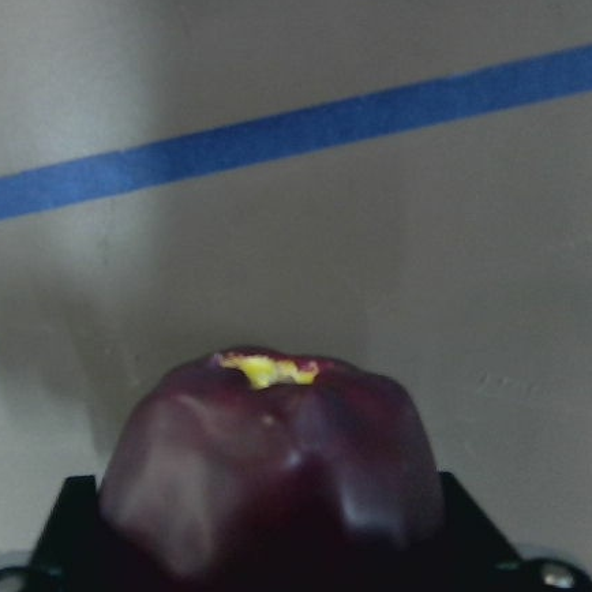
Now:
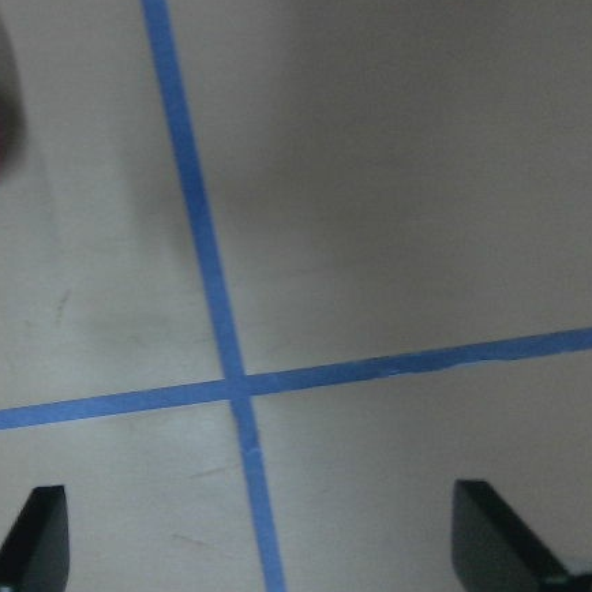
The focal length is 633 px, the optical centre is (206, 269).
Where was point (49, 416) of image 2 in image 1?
[225, 153]
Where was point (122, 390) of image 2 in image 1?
[378, 82]
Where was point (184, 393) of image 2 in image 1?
[509, 79]
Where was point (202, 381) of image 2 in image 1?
[549, 47]
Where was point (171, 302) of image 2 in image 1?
out of view
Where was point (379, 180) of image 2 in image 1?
out of view
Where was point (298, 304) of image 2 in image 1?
out of view
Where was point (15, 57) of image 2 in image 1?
out of view
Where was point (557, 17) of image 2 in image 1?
out of view
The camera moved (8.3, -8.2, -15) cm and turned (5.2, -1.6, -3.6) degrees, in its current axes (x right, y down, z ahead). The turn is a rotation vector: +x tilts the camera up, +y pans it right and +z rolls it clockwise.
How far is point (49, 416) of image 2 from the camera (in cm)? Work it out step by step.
Same point in image 1: (225, 153)
Lens distortion: small
With the camera's turn undone = (225, 153) rotated by (-5.2, 1.6, 3.6) degrees = (248, 213)
Parallax in y = 213 − 416 = -203 px
Pixels from centre = 213 − 269 = -56 px
Depth = (focal length × move down − pixels from centre × move ahead) / parallax = (633 × (-8.2) − (-56) × (-15)) / (-203) = (-5190.6 − 840) / (-203) = -6030.6 / (-203) = 29.7 cm
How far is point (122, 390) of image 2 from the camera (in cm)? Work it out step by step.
Same point in image 1: (378, 82)
Lens distortion: small
With the camera's turn undone = (378, 82) rotated by (-5.2, 1.6, 3.6) degrees = (403, 153)
Parallax in x = 403 − 122 = 281 px
Pixels from centre = 403 − 206 = 197 px
Depth = (focal length × move right − pixels from centre × move ahead) / parallax = (633 × 8.3 − 197 × (-15)) / 281 = (5253.9 − (-2955)) / 281 = 8208.9 / 281 = 29.2 cm
